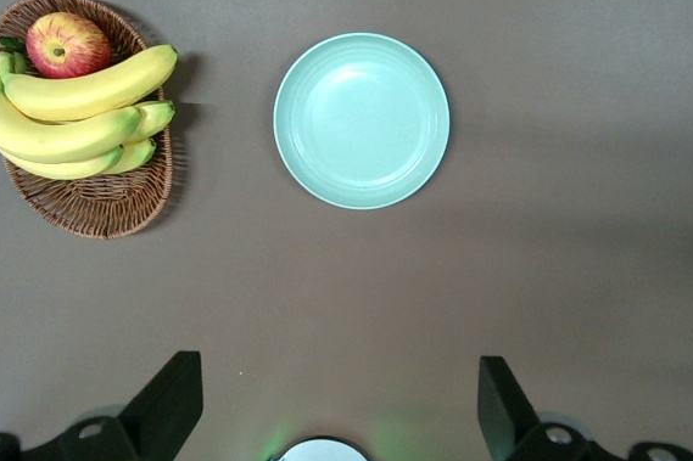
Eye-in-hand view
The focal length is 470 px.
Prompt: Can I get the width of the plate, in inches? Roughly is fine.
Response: around 8 in

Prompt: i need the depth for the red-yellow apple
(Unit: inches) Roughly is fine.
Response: around 19 in

